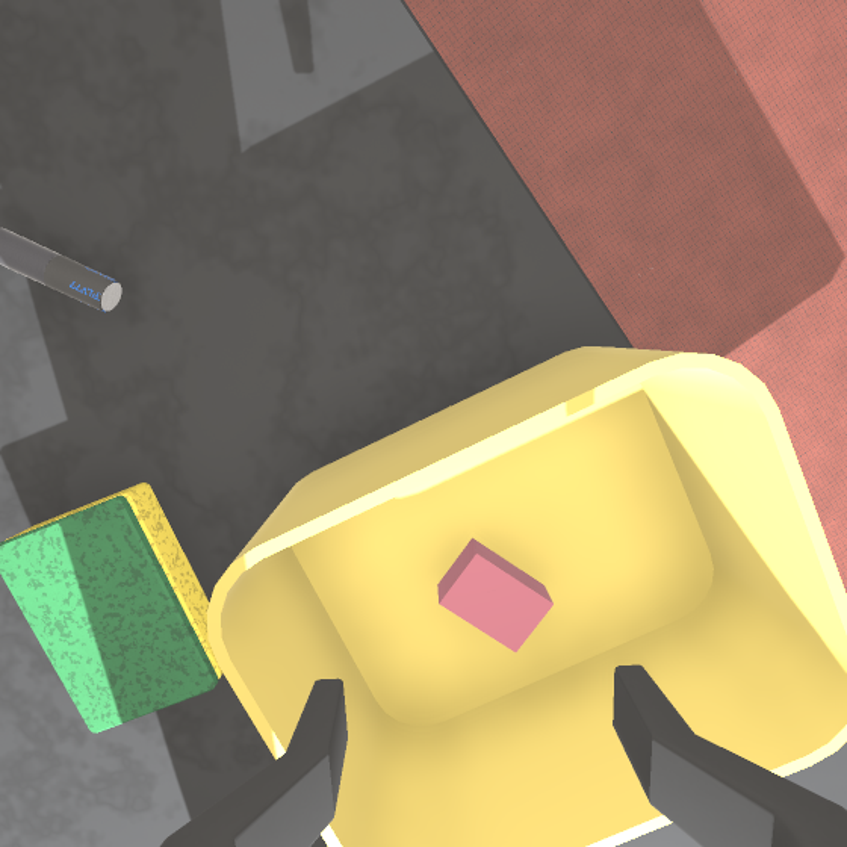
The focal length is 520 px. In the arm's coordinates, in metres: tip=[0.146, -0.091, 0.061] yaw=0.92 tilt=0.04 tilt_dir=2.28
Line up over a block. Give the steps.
Block: pixel (493, 595)
Going straight down, the gripper lands at: (448, 524)
Gap right in the picture ≈ 0.018 m
Gap up in the picture ≈ -0.027 m
Picture right, in the arm's axes = (cos(yaw), sin(yaw)) = (cos(0.92), sin(0.92)) = (0.606, 0.796)
Picture up, in the arm's axes = (-sin(yaw), cos(yaw)) = (-0.796, 0.606)
Move = gap right * picture right + gap up * picture up = 0.018 * (0.606, 0.796) + (-0.027) * (-0.796, 0.606) = (0.032, -0.002) m
Goal = tip + move = (0.146, -0.091) + (0.032, -0.002) = (0.178, -0.093) m
Length of the move = sqrt(0.032^2 + (-0.002)^2) = 0.032 m
Lined up before the move (within 0.02 m)? 0.032 >= 0.02, so no
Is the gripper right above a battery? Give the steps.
Battery: pixel (58, 271)
Going straight down, the gripper lands at: (448, 524)
Gap right in the picture ≈ -0.154 m
Gap up in the picture ≈ 0.119 m
Picture right, in the arm's axes = (cos(yaw), sin(yaw)) = (cos(0.92), sin(0.92)) = (0.606, 0.796)
Picture up, in the arm's axes = (-sin(yaw), cos(yaw)) = (-0.796, 0.606)
Move = gap right * picture right + gap up * picture up = -0.154 * (0.606, 0.796) + 0.119 * (-0.796, 0.606) = (-0.188, -0.050) m
Goal = tip + move = (0.146, -0.091) + (-0.188, -0.050) = (-0.042, -0.141) m
Length of the move = sqrt((-0.188)^2 + (-0.050)^2) = 0.195 m
Lined up (within 0.02 m)? 0.195 >= 0.02, so no
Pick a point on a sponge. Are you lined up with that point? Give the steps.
Sponge: pixel (114, 607)
Going straight down, the gripper lands at: (448, 524)
Gap right in the picture ≈ -0.145 m
Gap up in the picture ≈ -0.021 m
Picture right, in the arm's axes = (cos(yaw), sin(yaw)) = (cos(0.92), sin(0.92)) = (0.606, 0.796)
Picture up, in the arm's axes = (-sin(yaw), cos(yaw)) = (-0.796, 0.606)
Move = gap right * picture right + gap up * picture up = -0.145 * (0.606, 0.796) + (-0.021) * (-0.796, 0.606) = (-0.071, -0.128) m
Goal = tip + move = (0.146, -0.091) + (-0.071, -0.128) = (0.075, -0.219) m
Length of the move = sqrt((-0.071)^2 + (-0.128)^2) = 0.146 m
Lined up (within 0.02 m)? 0.146 >= 0.02, so no
